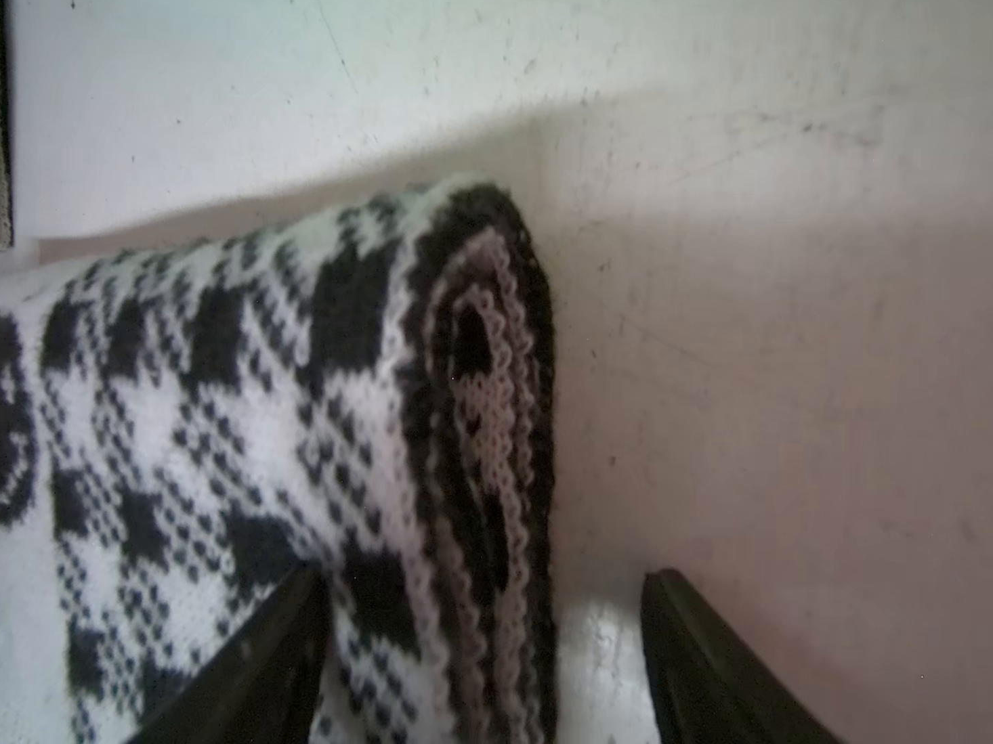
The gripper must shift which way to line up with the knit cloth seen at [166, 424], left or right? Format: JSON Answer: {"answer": "left"}
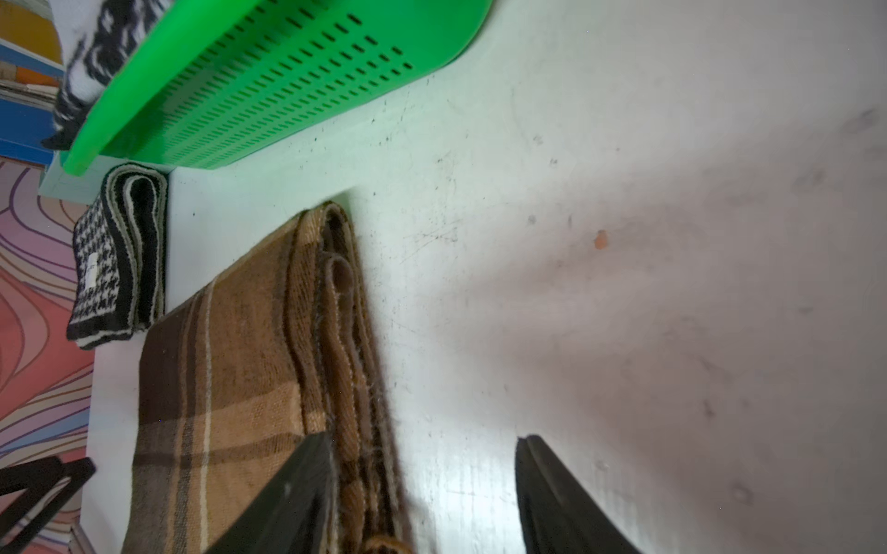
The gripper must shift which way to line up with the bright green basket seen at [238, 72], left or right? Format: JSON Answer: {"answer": "left"}
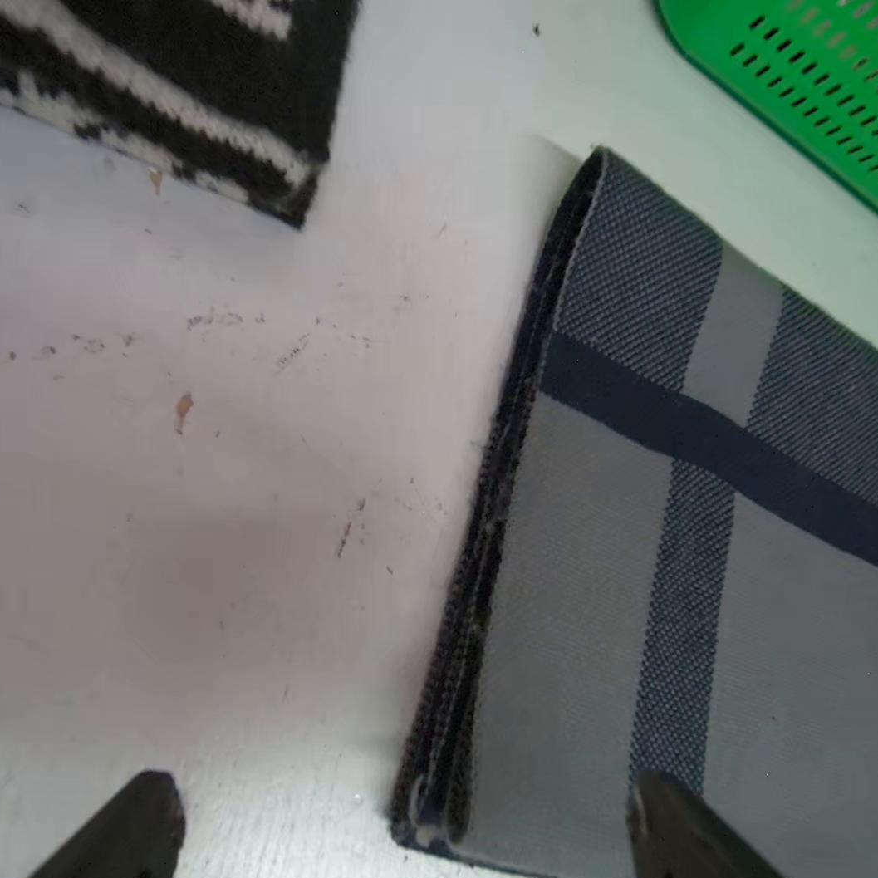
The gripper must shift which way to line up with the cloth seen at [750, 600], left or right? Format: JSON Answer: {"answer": "right"}
